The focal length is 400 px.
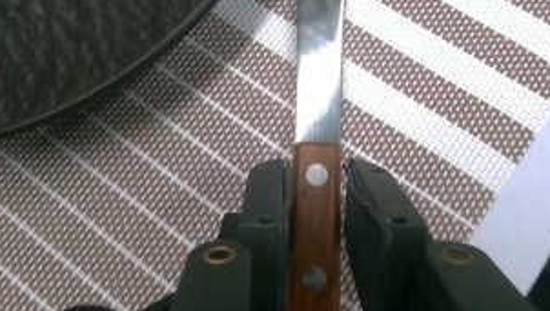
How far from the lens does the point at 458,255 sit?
0.225 feet

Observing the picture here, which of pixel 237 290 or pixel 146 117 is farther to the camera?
pixel 146 117

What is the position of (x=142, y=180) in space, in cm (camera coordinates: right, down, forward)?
(-4.0, 0.8, 12.0)

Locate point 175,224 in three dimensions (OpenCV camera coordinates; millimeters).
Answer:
(-30, 21, 117)

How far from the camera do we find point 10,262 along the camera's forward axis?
116 millimetres

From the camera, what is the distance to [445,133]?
120mm

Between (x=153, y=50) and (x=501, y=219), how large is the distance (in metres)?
0.108

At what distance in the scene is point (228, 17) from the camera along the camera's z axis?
0.427ft

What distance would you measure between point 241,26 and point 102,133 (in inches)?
2.19

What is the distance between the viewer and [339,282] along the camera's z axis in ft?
0.297

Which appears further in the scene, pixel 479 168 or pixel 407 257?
pixel 479 168

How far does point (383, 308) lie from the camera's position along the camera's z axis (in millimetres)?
73

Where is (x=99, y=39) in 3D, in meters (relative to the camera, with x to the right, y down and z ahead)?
(-0.049, -0.032, 0.111)

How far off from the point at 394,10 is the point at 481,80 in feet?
0.116

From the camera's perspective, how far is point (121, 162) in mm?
121

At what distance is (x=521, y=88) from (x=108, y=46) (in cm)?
12.2

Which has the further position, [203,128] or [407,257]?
[203,128]

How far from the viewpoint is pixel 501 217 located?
0.374 ft

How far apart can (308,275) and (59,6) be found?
0.106 meters

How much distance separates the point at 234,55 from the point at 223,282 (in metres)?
0.084

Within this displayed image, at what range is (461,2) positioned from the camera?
12.8cm
